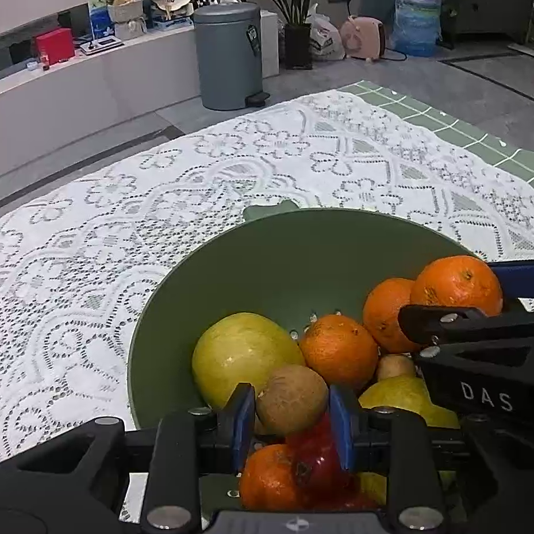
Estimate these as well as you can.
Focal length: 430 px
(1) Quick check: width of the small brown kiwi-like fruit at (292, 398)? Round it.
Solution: I'd put it at 2 cm.
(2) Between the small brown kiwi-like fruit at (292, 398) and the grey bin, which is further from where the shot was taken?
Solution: The grey bin.
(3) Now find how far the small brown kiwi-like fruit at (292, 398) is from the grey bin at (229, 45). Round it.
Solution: My estimate is 152 cm.
